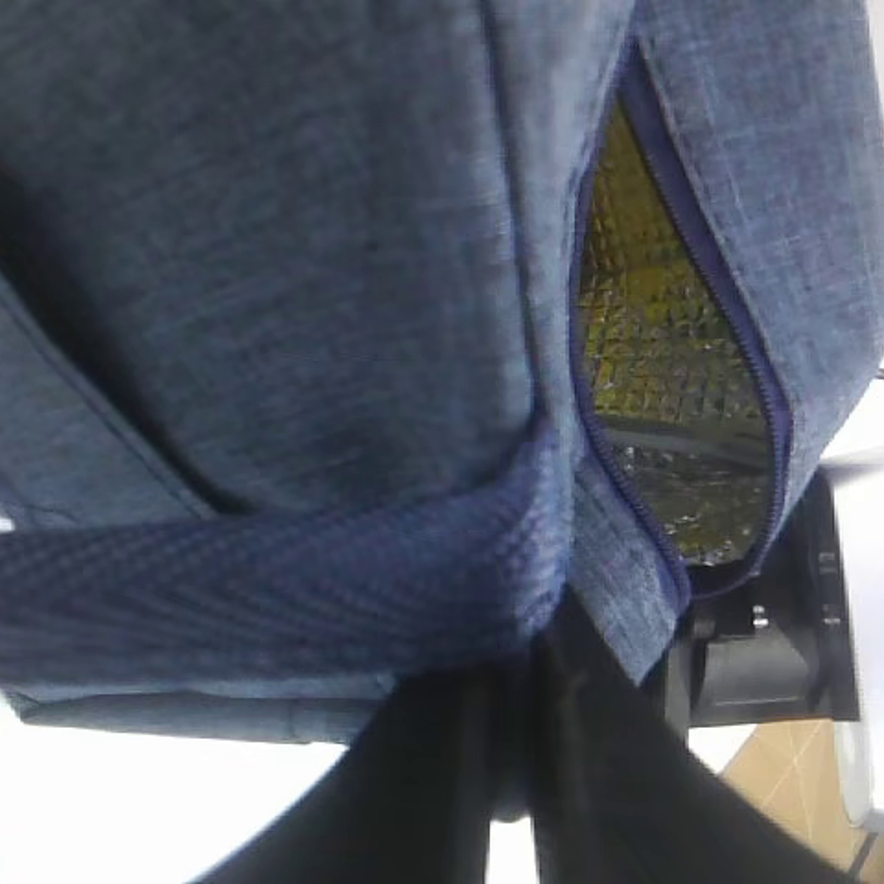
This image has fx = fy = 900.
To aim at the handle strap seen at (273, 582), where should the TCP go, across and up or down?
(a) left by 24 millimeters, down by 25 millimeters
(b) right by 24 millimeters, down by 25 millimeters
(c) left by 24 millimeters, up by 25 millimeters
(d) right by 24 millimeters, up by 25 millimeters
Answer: c
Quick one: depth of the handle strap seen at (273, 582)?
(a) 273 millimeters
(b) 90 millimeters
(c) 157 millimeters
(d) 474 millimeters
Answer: b
